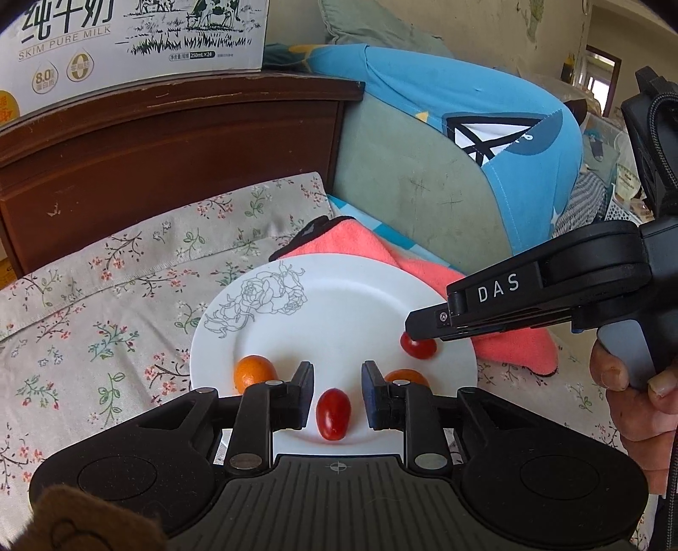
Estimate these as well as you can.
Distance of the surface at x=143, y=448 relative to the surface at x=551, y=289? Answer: That's roughly 119 mm.
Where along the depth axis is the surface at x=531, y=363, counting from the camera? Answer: Roughly 234 mm.
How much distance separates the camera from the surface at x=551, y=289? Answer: About 80 mm from the camera.
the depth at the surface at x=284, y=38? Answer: Looks like 549 mm.
